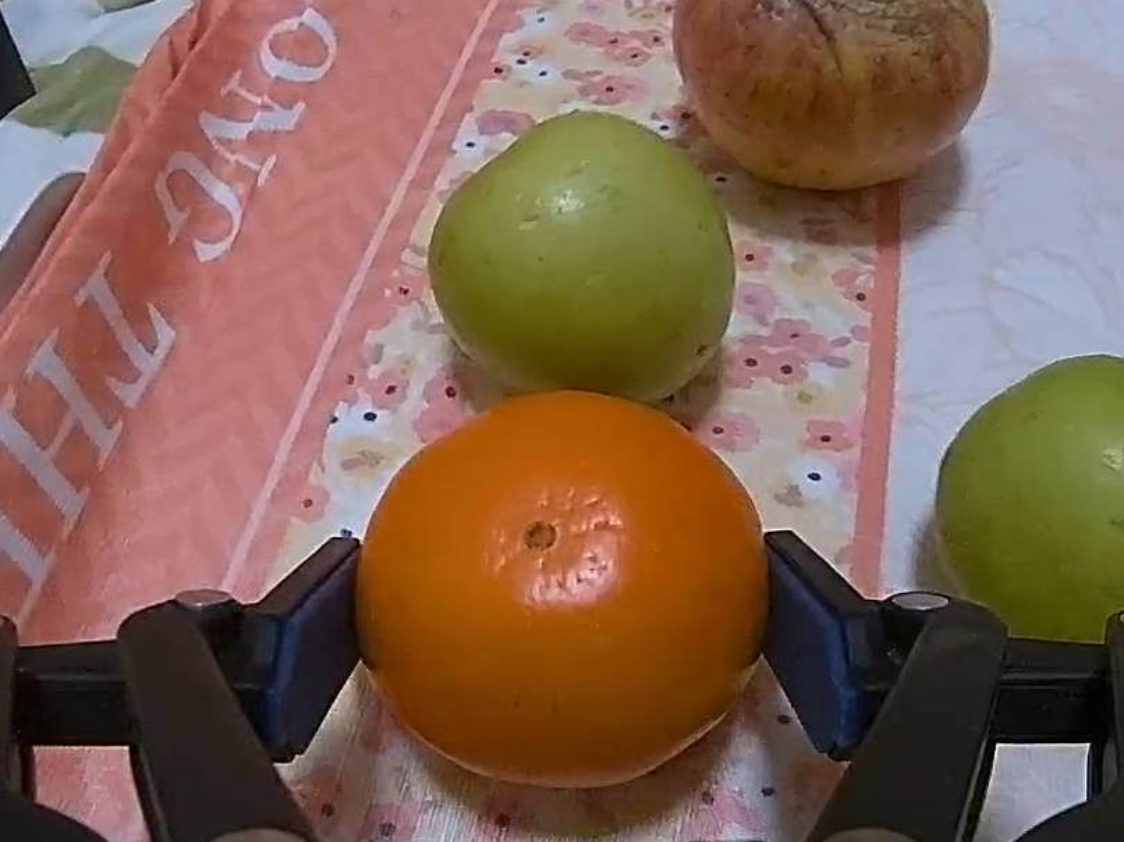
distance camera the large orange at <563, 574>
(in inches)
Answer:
The camera is 5.0 in from the large orange at <563, 574>.
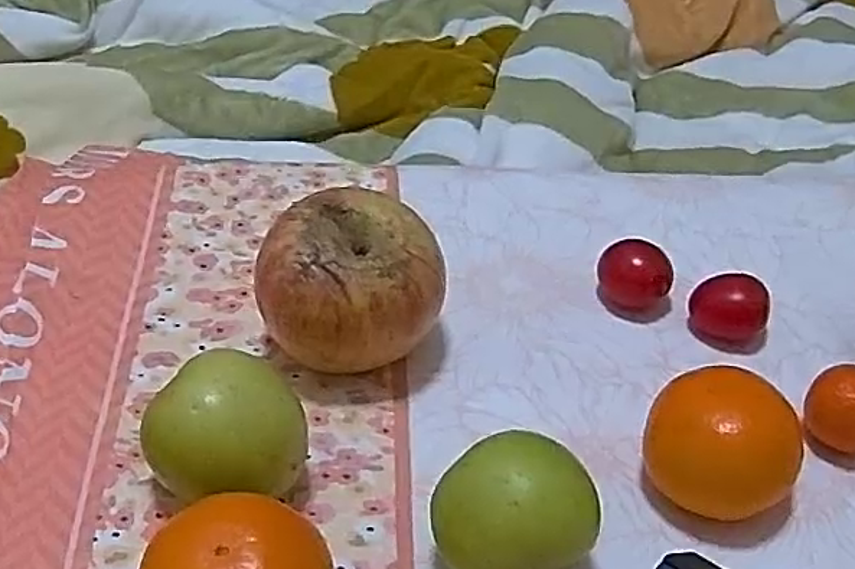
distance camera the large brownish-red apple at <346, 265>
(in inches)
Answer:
The camera is 15.2 in from the large brownish-red apple at <346, 265>.
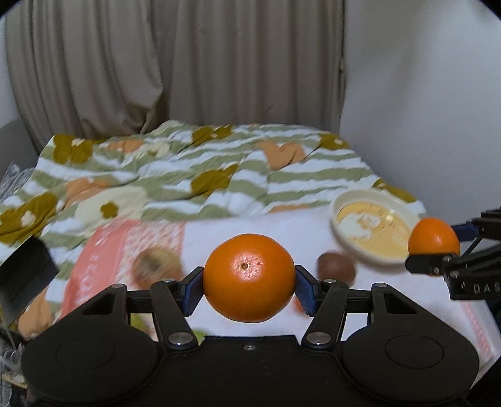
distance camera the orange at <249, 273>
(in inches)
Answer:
The camera is 4.9 in from the orange at <249, 273>.
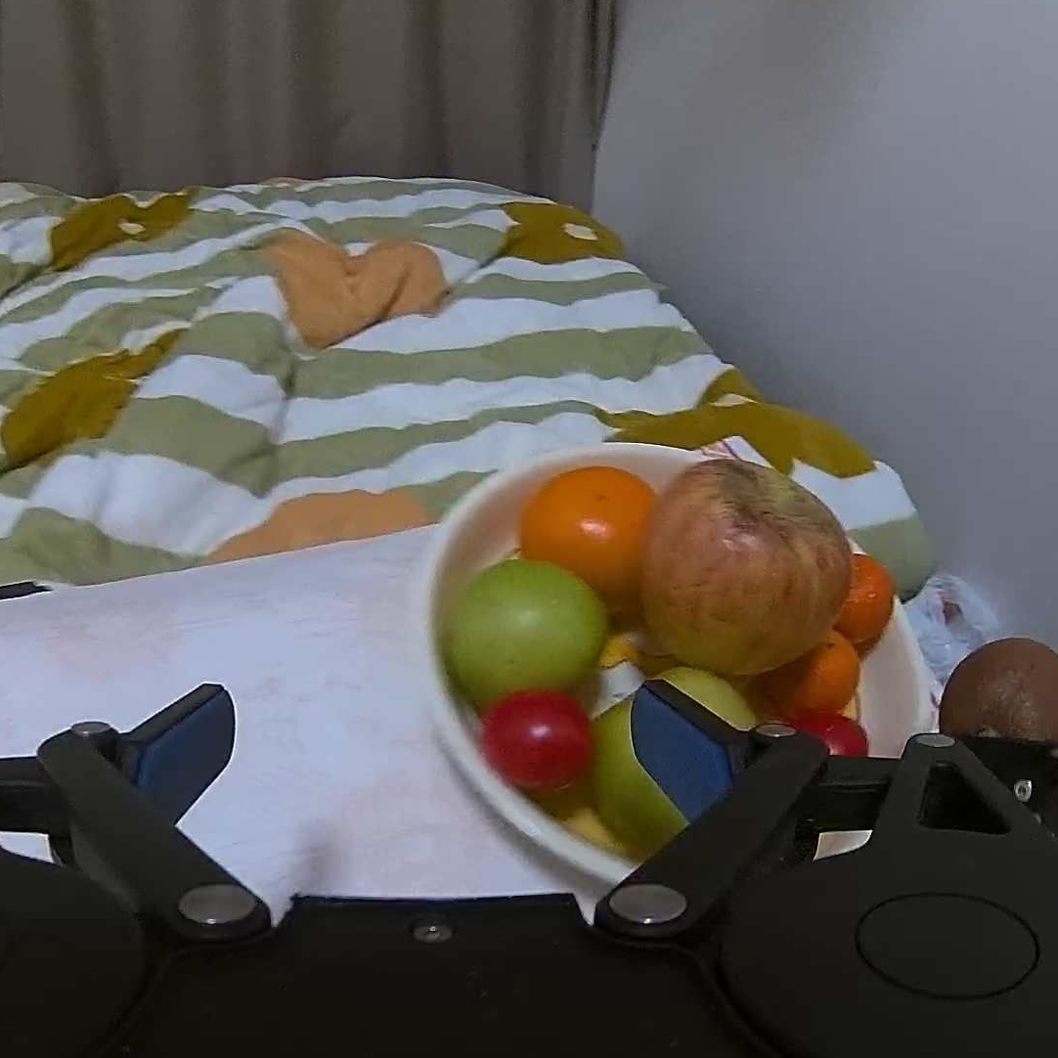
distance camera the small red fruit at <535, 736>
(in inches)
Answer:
The camera is 7.7 in from the small red fruit at <535, 736>.
